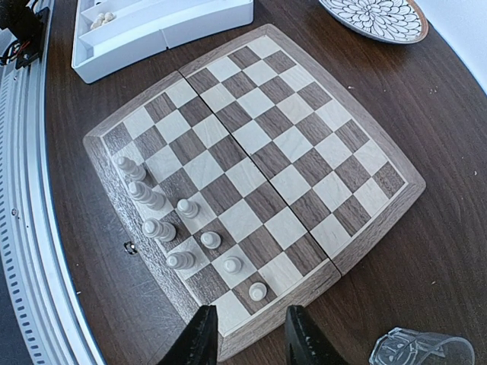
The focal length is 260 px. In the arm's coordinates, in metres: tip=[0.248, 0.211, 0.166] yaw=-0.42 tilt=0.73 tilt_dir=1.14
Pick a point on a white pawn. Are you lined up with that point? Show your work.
White pawn: pixel (127, 165)
Spot straight below the gripper: (250, 289)
Gap right in the picture: about -0.108 m
Gap up in the picture: about 0.104 m
Picture right, in the arm's axes = (cos(yaw), sin(yaw)) = (cos(-0.42), sin(-0.42)) = (0.913, -0.408)
Picture up, in the arm's axes = (-sin(yaw), cos(yaw)) = (0.408, 0.913)
Move = gap right * picture right + gap up * picture up = -0.108 * (0.913, -0.408) + 0.104 * (0.408, 0.913) = (-0.056, 0.139) m
New position = tip + move = (0.248, 0.211) + (-0.056, 0.139) = (0.192, 0.350) m
Length of the move = sqrt((-0.056)^2 + 0.139^2) = 0.150 m
Lined up (within 0.02 m)? 0.150 >= 0.02, so no
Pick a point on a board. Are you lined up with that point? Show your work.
Board: pixel (249, 133)
Spot straight below the gripper: (250, 289)
Gap right in the picture: about 0.001 m
Gap up in the picture: about 0.148 m
Picture right, in the arm's axes = (cos(yaw), sin(yaw)) = (cos(-0.42), sin(-0.42)) = (0.913, -0.408)
Picture up, in the arm's axes = (-sin(yaw), cos(yaw)) = (0.408, 0.913)
Move = gap right * picture right + gap up * picture up = 0.001 * (0.913, -0.408) + 0.148 * (0.408, 0.913) = (0.061, 0.135) m
New position = tip + move = (0.248, 0.211) + (0.061, 0.135) = (0.309, 0.346) m
Length of the move = sqrt(0.061^2 + 0.135^2) = 0.148 m
Lined up (within 0.02 m)? 0.148 >= 0.02, so no
